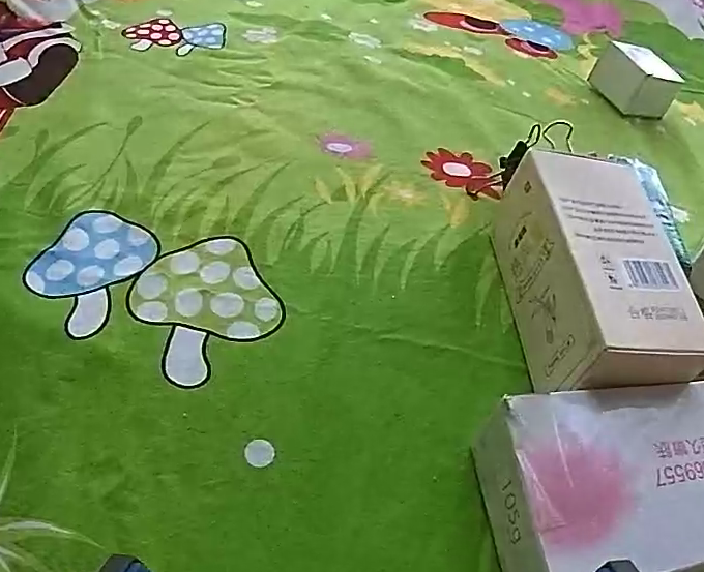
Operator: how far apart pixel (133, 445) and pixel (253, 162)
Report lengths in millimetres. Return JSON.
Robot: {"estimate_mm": 143}
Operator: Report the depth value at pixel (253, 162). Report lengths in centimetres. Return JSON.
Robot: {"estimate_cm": 28.5}
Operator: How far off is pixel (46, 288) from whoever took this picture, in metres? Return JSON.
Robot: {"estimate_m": 0.224}
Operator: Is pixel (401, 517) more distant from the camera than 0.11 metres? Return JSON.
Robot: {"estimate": true}
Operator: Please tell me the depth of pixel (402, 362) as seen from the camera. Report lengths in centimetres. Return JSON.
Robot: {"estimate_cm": 23.0}
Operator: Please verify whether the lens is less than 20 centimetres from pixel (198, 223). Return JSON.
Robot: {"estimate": false}
